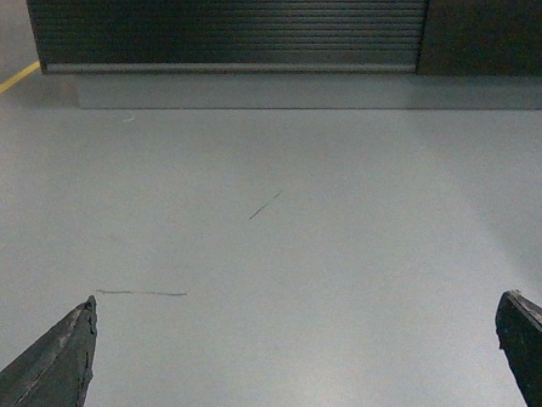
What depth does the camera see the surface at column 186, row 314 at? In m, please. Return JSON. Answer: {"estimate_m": 0.925}
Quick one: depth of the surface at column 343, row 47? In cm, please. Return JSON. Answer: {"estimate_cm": 159.3}
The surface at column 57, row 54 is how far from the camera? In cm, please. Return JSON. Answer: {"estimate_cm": 159.4}
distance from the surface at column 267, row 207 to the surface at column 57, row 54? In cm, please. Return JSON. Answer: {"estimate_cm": 92.3}
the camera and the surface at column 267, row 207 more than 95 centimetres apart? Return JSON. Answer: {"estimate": true}
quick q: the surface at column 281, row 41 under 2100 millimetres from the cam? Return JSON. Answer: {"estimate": true}
